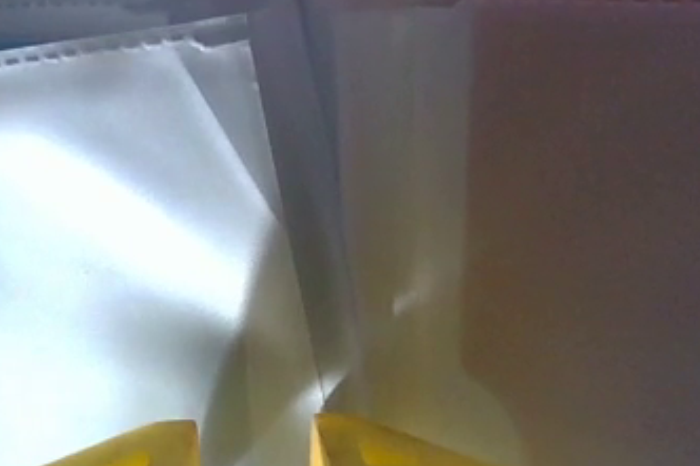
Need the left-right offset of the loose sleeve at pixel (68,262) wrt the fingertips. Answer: 23 millimetres left
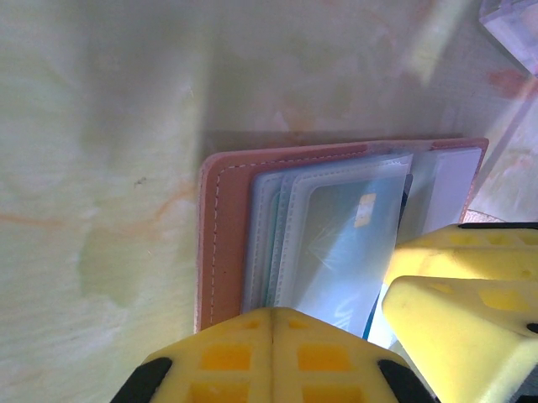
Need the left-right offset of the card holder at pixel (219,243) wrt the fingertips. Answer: 13 millimetres left
